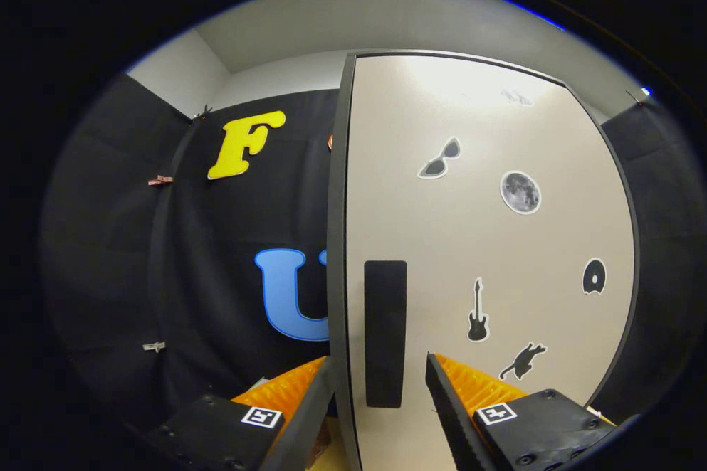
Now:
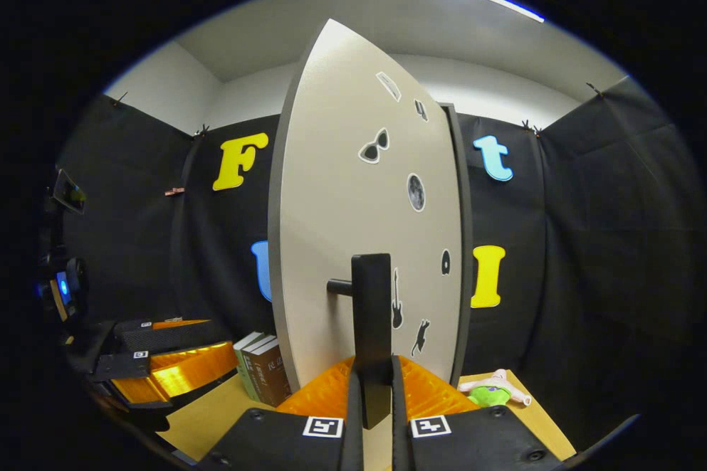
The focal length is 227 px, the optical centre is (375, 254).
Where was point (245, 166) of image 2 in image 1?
[253, 149]
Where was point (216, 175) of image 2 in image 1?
[213, 161]
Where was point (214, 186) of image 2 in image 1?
[210, 174]
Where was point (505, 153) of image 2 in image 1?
hidden
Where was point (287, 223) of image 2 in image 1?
moved
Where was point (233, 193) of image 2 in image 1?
[234, 184]
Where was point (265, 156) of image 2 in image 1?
[281, 138]
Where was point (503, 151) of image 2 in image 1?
hidden
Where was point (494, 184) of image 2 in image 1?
hidden
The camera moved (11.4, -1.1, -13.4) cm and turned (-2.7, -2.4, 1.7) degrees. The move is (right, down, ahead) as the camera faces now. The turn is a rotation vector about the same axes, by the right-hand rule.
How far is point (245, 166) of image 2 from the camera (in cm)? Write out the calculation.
Same point in image 1: (253, 149)
Lens distortion: too large to triangulate
Depth by eye ≈ 72.0 cm
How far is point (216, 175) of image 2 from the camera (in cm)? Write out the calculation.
Same point in image 1: (213, 161)
Lens distortion: too large to triangulate
Depth by eye ≈ 72.5 cm
